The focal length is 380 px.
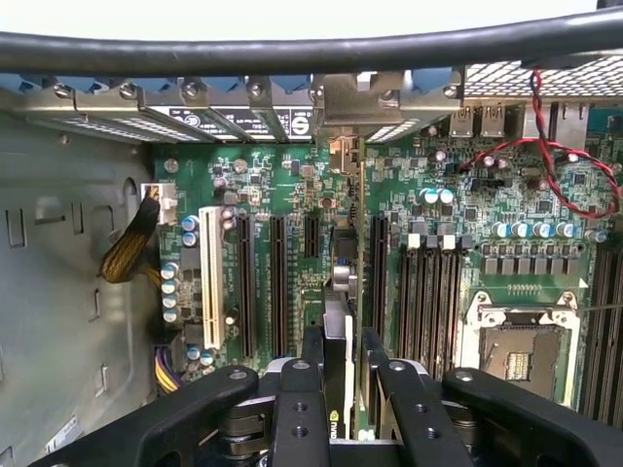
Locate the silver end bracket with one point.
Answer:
[362, 100]

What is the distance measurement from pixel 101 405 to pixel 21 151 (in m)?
0.127

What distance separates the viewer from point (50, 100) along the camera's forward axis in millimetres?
118

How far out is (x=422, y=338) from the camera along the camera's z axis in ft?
0.801

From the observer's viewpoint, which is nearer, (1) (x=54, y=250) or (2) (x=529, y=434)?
(2) (x=529, y=434)

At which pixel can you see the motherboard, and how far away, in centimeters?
[458, 195], 23.4 centimeters

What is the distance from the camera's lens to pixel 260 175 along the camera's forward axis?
23.2 cm

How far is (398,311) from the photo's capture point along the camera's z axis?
24.4 centimetres

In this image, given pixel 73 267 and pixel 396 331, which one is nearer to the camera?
pixel 73 267

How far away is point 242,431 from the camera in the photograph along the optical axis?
97mm

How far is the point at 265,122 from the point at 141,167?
10.9 centimetres

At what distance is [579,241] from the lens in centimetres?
23.8

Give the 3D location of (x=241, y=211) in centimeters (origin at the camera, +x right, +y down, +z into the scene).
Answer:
(-4.2, -1.6, 23.5)

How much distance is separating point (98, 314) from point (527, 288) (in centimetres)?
24.7

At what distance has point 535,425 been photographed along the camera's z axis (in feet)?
0.272

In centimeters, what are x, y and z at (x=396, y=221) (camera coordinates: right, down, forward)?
(5.3, -1.0, 23.6)

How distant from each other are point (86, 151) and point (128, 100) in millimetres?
70

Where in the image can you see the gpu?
(339,291)

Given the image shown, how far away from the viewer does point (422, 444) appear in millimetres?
73

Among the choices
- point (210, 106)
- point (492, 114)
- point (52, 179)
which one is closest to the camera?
point (210, 106)
